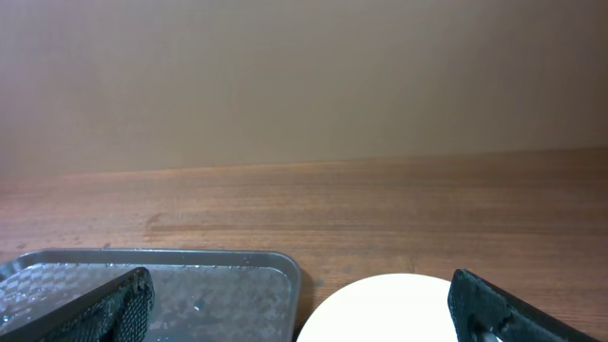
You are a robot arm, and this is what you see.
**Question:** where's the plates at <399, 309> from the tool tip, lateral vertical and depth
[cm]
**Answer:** Right by 8.9 centimeters / down by 16.1 centimeters / forward by 13.1 centimeters

